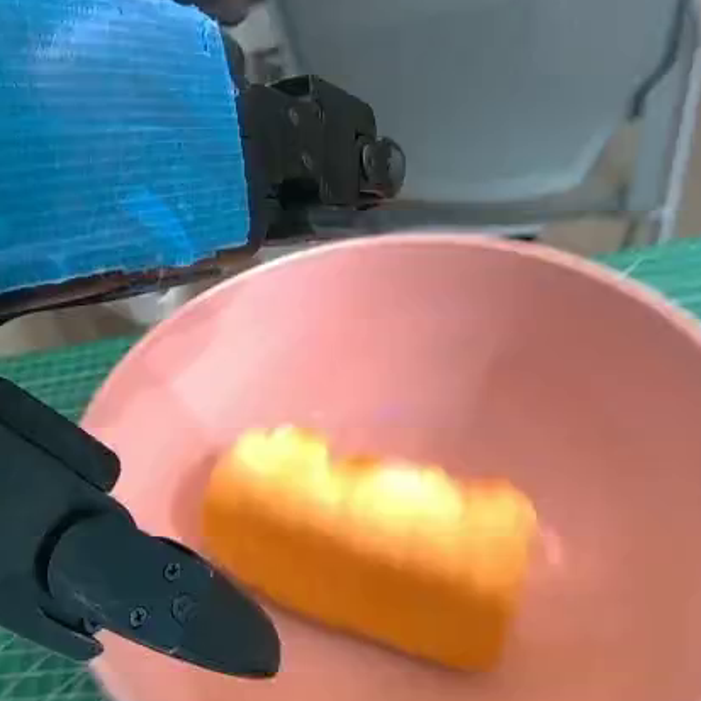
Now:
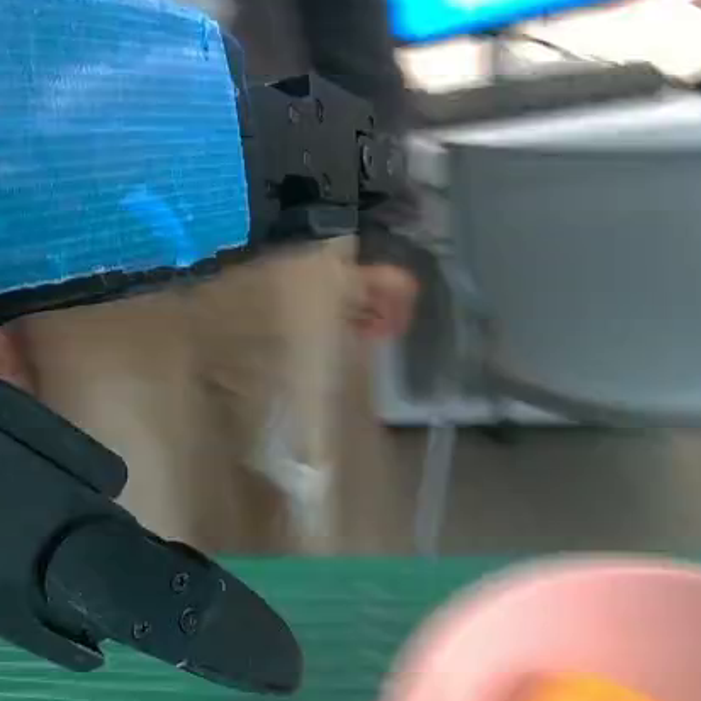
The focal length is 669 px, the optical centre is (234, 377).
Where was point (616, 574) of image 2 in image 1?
[303, 259]
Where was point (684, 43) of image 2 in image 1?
out of view
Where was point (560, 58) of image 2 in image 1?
out of view
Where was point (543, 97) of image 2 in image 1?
out of view
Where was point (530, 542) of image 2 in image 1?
hidden
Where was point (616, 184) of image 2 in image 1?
out of view
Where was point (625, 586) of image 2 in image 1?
[313, 270]
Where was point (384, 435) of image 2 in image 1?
hidden
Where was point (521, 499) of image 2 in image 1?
hidden
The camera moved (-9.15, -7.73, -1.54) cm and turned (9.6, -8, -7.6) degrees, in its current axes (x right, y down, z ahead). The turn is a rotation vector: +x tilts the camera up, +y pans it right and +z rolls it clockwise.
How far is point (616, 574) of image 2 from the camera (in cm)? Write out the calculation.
In image 1: (303, 259)
Lens distortion: small
Without the rotation = (303, 259) rotated by (-9.6, 8, 7.6) degrees = (406, 387)
Parallax in x = 406 - 616 = -210 px
Pixels from centre = 406 - 234 = 172 px
Depth = (focal length × move right - pixels from centre × move ahead) / parallax = (669 × (-9.15) - 172 × (-1.54)) / (-210) = (-6121.35 - (-264.88)) / (-210) = -5856.47 / (-210) = 27.9 cm
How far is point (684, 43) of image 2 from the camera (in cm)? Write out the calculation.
In image 1: out of view, so can't triangulate
Estimated depth ≈ 112.5 cm
